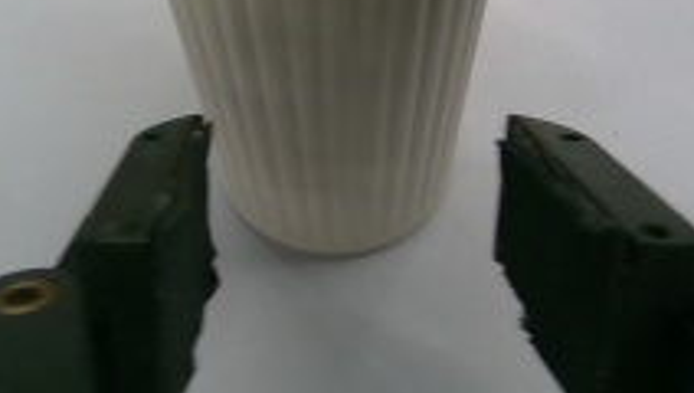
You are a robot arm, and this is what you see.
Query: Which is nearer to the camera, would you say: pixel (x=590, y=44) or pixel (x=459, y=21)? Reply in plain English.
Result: For pixel (x=590, y=44) versus pixel (x=459, y=21), closer to the camera is pixel (x=459, y=21).
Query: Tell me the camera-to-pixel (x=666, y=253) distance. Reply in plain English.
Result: Pixel (x=666, y=253) has a depth from the camera of 2.8 inches.
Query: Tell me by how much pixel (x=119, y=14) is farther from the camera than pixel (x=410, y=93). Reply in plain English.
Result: Seen from the camera, pixel (x=119, y=14) lies further off than pixel (x=410, y=93) by about 2.9 inches.
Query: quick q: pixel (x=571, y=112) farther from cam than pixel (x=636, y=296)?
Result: Yes
